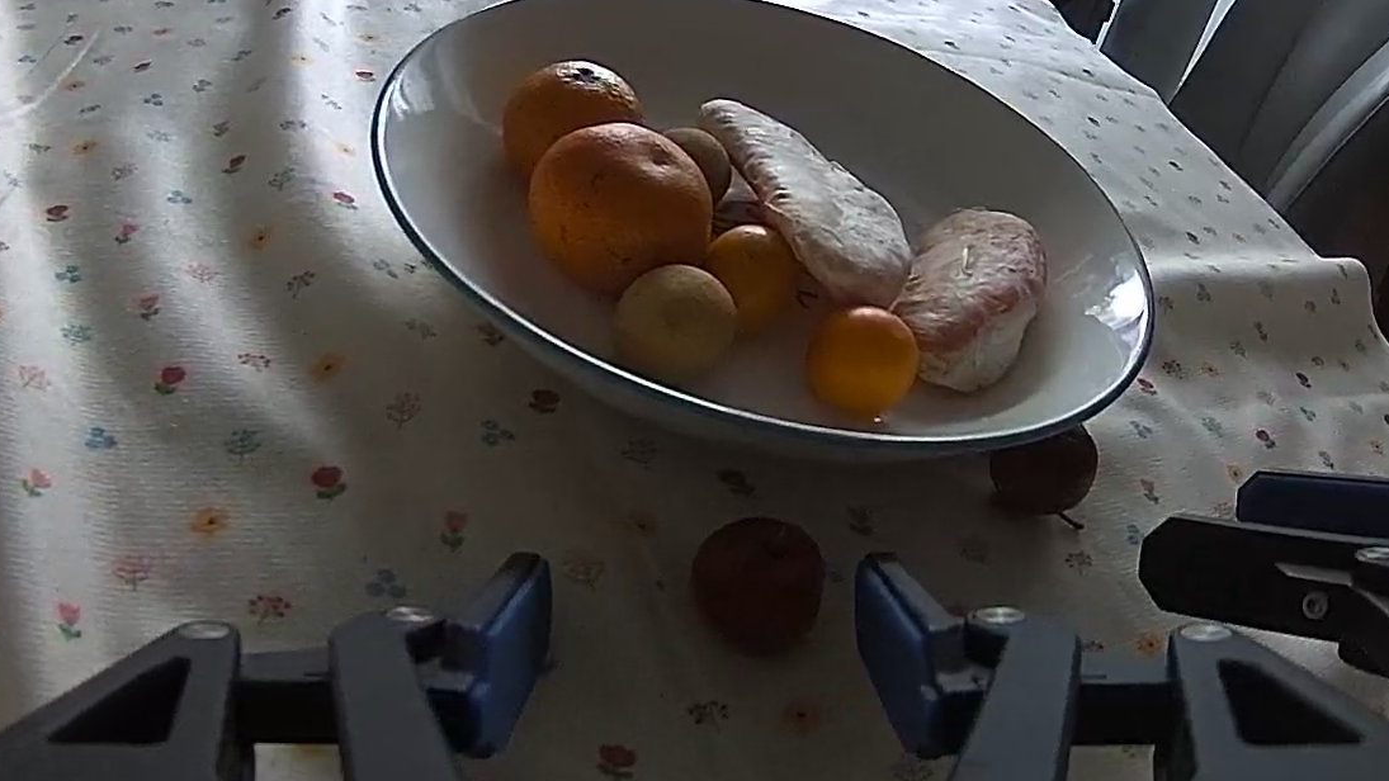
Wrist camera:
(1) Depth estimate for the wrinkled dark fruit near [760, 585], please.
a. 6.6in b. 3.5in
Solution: a
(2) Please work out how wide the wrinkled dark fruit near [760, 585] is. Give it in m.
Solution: 0.025m
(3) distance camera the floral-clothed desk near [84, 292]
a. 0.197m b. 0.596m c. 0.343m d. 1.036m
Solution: a
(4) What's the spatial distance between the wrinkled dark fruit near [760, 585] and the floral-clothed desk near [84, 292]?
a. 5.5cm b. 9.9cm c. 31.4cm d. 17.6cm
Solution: d
